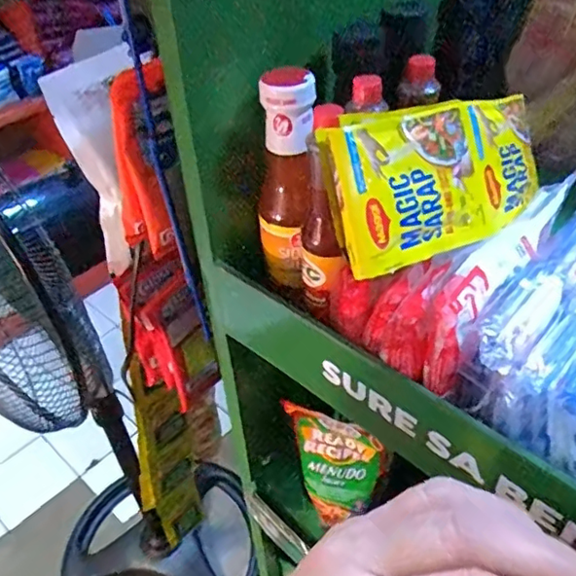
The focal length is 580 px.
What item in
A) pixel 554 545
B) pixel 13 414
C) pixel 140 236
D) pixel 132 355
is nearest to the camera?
pixel 554 545

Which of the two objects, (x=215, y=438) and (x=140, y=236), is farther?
(x=215, y=438)

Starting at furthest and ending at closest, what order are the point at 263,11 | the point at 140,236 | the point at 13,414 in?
the point at 13,414 > the point at 140,236 > the point at 263,11

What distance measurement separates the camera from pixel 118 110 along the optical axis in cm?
32.0

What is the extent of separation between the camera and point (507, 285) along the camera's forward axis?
29.9 cm

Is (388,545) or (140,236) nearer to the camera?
(388,545)

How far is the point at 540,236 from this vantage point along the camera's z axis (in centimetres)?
31.8

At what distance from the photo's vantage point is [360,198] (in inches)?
10.43

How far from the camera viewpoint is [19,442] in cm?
157.5

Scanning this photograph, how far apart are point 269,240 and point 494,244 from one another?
13.9cm

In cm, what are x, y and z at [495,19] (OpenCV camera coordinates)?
(15.0, -19.3, 41.9)

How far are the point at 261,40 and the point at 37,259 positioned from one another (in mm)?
556

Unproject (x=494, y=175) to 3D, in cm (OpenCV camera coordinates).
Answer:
(10.8, -5.9, 30.4)

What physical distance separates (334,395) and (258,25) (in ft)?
0.885

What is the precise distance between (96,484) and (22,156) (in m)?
1.114

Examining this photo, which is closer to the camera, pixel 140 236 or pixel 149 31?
pixel 149 31

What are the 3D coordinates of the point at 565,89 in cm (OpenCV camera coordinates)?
(24.1, -17.2, 50.3)

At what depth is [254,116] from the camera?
0.346 metres

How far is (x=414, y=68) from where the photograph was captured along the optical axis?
1.102 ft

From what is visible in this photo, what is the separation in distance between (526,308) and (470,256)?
38 millimetres

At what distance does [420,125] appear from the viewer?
0.279 metres

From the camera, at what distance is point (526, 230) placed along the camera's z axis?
0.310m

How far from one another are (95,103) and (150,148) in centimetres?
4.8
